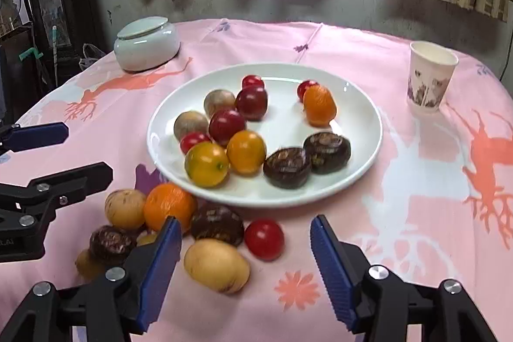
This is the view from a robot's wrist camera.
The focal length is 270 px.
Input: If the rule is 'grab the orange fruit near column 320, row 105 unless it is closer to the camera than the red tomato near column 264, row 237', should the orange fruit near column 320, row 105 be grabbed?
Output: Yes.
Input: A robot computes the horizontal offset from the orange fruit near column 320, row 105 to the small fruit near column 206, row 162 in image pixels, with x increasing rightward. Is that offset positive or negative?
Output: Negative.
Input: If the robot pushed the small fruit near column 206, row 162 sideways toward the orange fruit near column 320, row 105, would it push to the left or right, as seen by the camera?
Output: Right.
